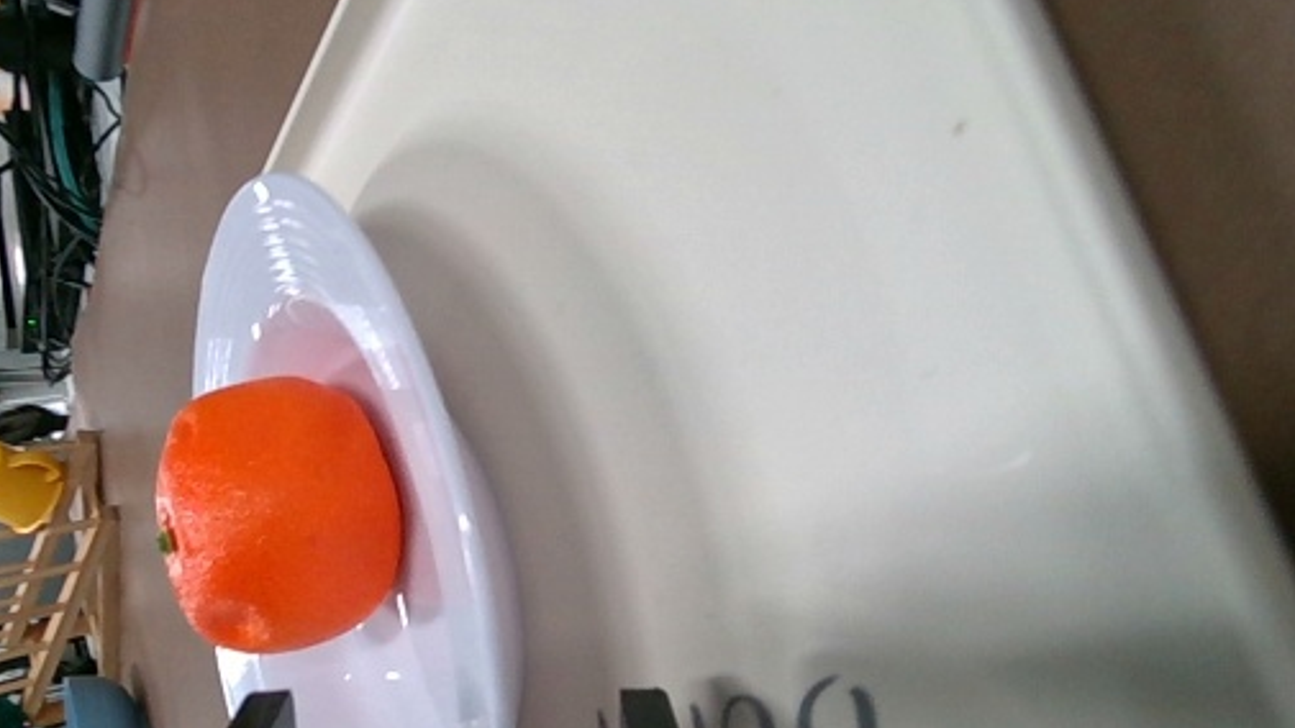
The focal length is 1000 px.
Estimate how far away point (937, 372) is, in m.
0.12
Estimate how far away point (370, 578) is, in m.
0.25
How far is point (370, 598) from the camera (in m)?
0.26
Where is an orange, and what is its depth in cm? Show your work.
Position in the image: (278, 503)
Edge pixels: (253, 384), (305, 645)
Size in pixels = √((305 − 253)² + (645 − 384)²) = 266 px
Actual size ≈ 6.8 cm
Depth = focal length × actual size / size in pixels = 1000 × 6.8 / 266 = 25.6 cm
